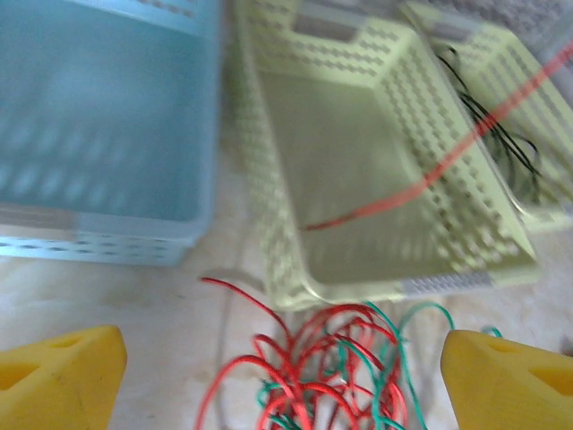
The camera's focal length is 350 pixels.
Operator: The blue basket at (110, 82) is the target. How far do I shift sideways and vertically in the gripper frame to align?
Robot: The gripper should go 153 millimeters to the left and 44 millimeters up.
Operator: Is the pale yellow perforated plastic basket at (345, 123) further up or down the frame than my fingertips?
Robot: In the frame, the pale yellow perforated plastic basket at (345, 123) appears further up.
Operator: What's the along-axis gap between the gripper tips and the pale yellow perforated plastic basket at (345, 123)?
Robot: That'd be 333 millimeters.
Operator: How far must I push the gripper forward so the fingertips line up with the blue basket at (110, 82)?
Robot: Around 259 millimeters forward.
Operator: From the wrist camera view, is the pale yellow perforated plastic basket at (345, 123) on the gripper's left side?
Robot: No
